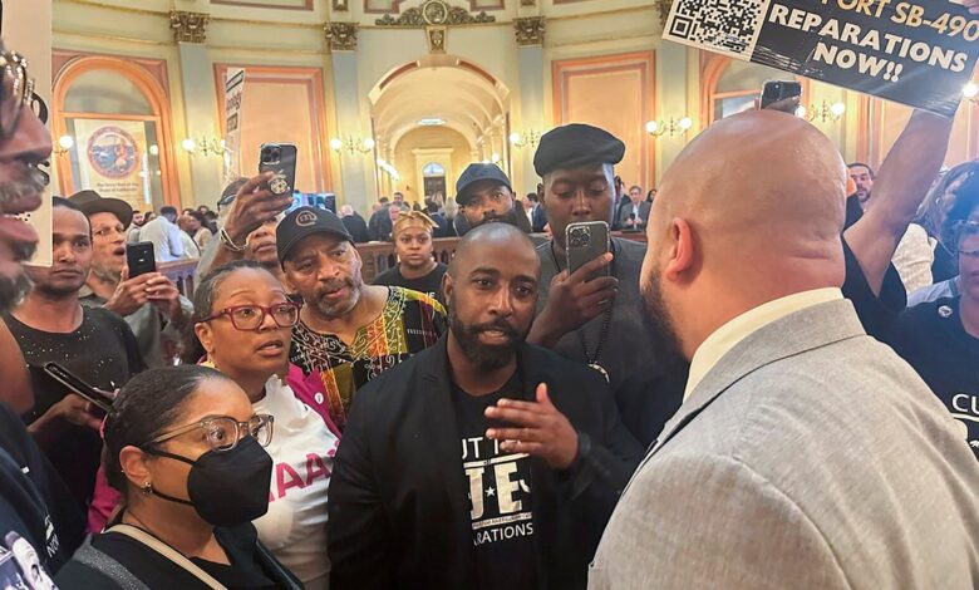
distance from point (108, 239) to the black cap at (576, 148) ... 1.71 m.
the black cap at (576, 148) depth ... 2.19 m.
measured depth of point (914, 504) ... 1.02 m.
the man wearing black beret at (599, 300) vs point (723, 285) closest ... Point (723, 285).
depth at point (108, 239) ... 2.87 m.
